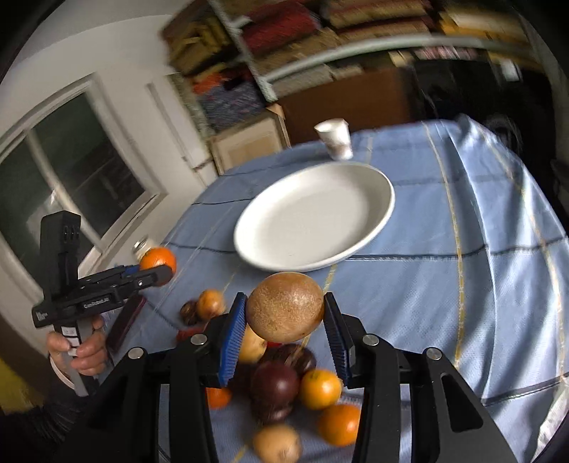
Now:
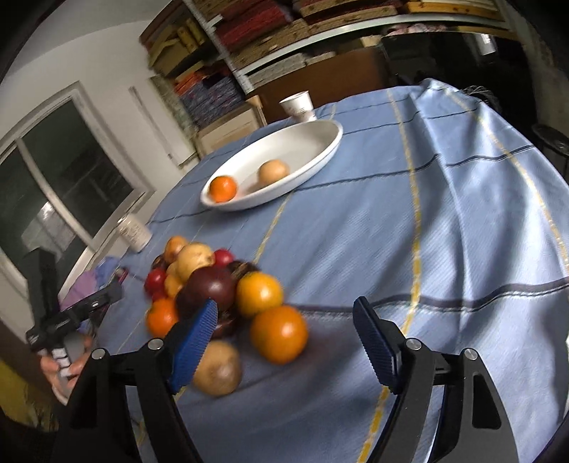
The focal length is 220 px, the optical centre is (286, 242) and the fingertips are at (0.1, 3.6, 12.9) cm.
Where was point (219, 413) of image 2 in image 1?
out of view
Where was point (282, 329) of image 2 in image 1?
[347, 426]
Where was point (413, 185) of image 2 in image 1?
[460, 276]
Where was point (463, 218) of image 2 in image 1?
[497, 321]
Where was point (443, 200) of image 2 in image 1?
[486, 304]
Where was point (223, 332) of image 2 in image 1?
[284, 416]
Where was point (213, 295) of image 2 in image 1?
[280, 394]
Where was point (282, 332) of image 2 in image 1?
[347, 428]
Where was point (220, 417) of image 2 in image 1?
out of view
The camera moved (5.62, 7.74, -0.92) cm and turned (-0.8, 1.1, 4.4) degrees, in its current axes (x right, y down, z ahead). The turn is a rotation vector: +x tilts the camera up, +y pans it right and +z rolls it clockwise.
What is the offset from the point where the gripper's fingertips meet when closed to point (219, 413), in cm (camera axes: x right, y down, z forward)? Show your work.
Same point in image 1: out of view, so can't triangulate
Depth ≈ 11.4 cm
Right of the camera ≈ -4.7 cm
Down from the camera ≈ 12.0 cm
Offset = (right, down, depth) - fingertips = (-4.7, 12.0, 11.4) - (0.1, 3.6, 12.9) = (-4.8, 8.4, -1.5) cm
Would the fingertips close on that exact spot? no
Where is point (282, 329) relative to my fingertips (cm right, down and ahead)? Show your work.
Same point in image 1: (347, 426)
Lens distortion: too large to triangulate
Depth ≈ 12.2 cm
Right of the camera ≈ -0.2 cm
Down from the camera ≈ 5.1 cm
Offset = (right, down, depth) - fingertips = (-0.2, 5.1, 12.2) - (0.1, 3.6, 12.9) = (-0.3, 1.5, -0.7) cm
Would the fingertips close on that exact spot? maybe
